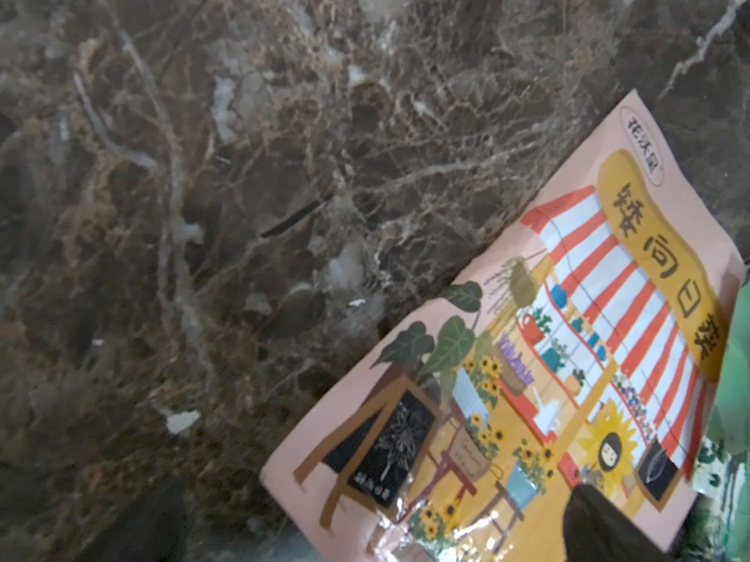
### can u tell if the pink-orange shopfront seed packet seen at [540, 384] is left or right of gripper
right

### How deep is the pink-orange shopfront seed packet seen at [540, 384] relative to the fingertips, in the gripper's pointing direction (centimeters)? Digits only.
4.1

